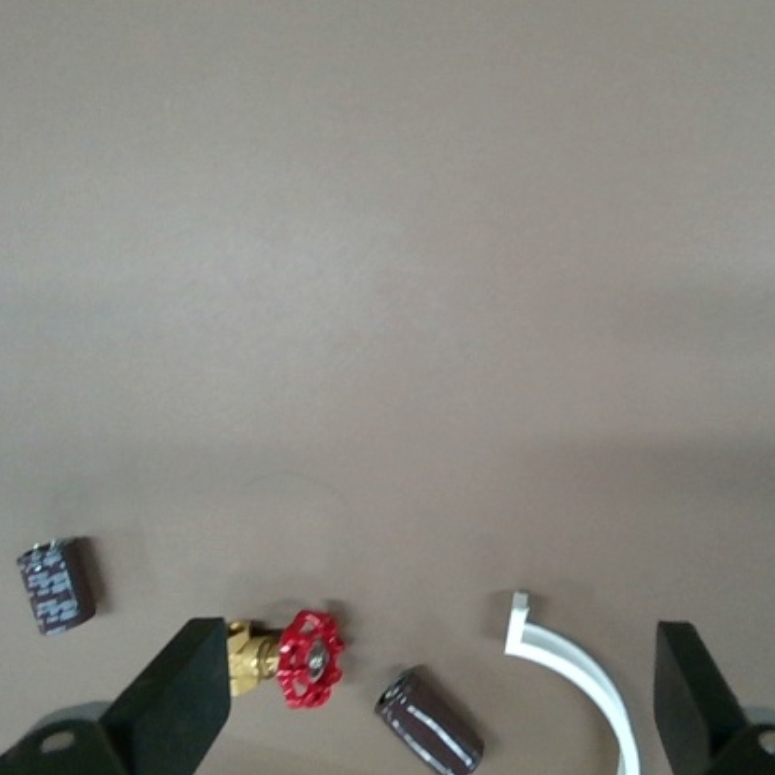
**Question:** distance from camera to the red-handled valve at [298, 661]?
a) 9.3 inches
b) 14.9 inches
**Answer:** b

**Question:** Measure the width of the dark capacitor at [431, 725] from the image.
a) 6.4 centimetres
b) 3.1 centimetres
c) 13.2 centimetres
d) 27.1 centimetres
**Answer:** b

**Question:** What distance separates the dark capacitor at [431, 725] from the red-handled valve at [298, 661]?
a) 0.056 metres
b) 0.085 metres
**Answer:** b

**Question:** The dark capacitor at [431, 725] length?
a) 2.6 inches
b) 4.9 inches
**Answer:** a

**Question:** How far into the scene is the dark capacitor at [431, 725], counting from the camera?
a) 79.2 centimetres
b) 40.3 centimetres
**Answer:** b

